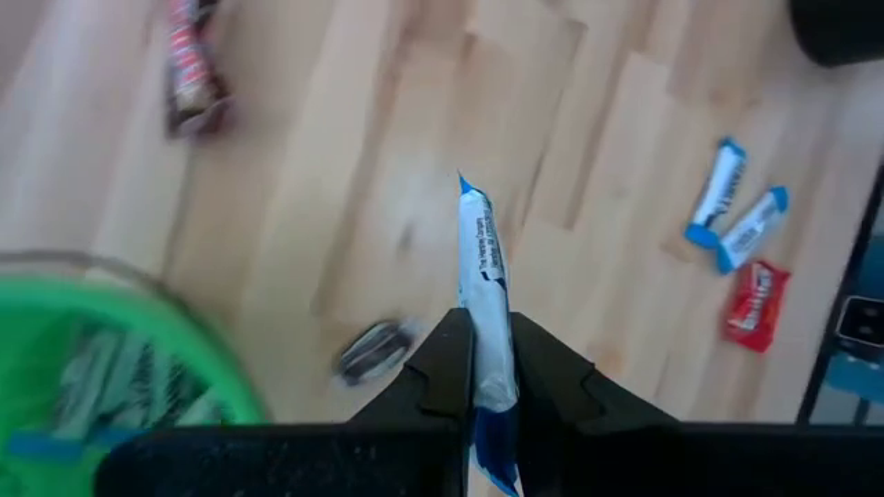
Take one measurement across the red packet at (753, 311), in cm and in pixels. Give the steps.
Actual size ≈ 7.9 cm
Opposite edges: (743, 346), (768, 264)
Size in pixels = √((768 − 743)² + (346 − 264)²) = 86 px
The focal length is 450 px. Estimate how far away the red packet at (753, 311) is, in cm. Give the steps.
Depth = focal length × actual size ÷ size in pixels = 450 × 7.9 ÷ 86 = 41.3 cm
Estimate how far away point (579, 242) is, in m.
0.357
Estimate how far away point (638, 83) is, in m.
0.358
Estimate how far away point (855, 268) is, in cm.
45.3
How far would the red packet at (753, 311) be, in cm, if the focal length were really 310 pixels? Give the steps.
Depth = focal length × actual size ÷ size in pixels = 310 × 7.9 ÷ 86 = 28.5 cm
